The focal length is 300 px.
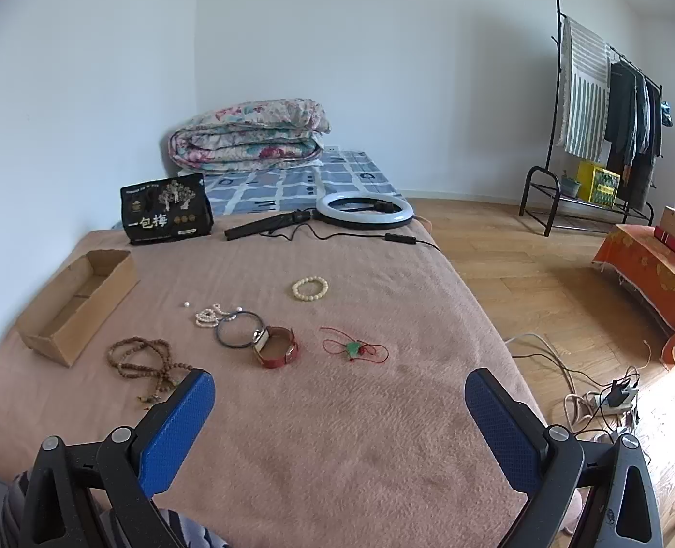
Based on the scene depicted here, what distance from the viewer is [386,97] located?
1546mm

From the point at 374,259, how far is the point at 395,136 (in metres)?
1.42

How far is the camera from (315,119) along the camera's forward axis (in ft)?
3.83

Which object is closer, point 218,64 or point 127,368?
point 127,368

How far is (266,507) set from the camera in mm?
203

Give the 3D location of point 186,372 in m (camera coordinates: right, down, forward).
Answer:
(-0.195, 0.125, 0.333)

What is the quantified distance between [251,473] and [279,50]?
1.88m

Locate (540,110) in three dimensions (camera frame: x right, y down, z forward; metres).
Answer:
(1.461, -1.204, 1.544)

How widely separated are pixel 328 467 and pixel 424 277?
0.37 m

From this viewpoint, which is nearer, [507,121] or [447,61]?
[447,61]

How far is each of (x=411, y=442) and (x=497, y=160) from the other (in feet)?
6.85

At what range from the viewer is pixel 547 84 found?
4.675 ft

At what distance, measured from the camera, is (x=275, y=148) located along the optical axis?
124.5 centimetres

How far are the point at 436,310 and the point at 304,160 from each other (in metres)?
1.08

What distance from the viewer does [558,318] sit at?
88.7cm

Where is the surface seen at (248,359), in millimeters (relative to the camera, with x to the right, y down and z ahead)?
(-115, 109, 360)

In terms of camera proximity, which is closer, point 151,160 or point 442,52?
point 151,160

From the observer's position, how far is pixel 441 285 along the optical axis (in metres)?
0.50

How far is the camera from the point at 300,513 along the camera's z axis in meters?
0.20

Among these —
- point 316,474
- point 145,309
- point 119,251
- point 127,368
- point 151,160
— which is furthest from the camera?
point 151,160

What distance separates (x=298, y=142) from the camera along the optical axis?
4.113 feet

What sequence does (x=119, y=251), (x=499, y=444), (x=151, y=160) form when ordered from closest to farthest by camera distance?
(x=499, y=444) < (x=119, y=251) < (x=151, y=160)

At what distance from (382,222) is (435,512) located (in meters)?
0.59
